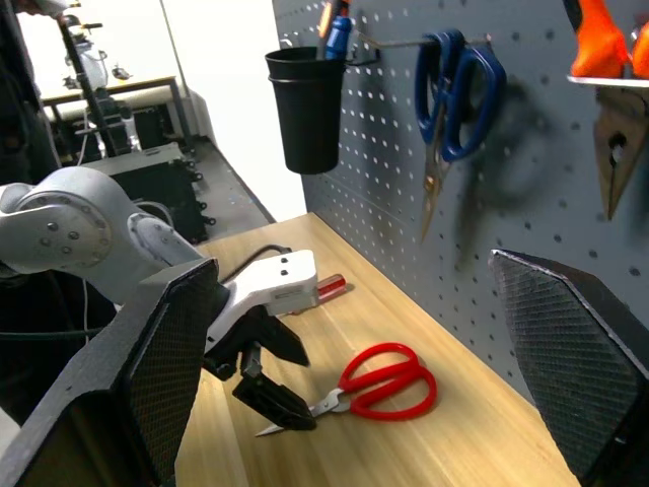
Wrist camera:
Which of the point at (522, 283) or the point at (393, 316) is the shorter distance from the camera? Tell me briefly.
It looks like the point at (522, 283) is nearer.
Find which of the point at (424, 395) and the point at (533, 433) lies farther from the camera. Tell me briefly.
It's the point at (424, 395).
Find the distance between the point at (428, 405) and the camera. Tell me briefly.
14.0 inches or so.
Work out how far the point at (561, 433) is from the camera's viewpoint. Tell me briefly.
Roughly 3.0 inches.
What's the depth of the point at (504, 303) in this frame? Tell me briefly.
Roughly 3.9 inches from the viewpoint.
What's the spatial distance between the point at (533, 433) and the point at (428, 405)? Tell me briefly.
Looks like 3.3 inches.
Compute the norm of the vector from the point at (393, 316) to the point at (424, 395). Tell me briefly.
Looks like 4.7 inches.
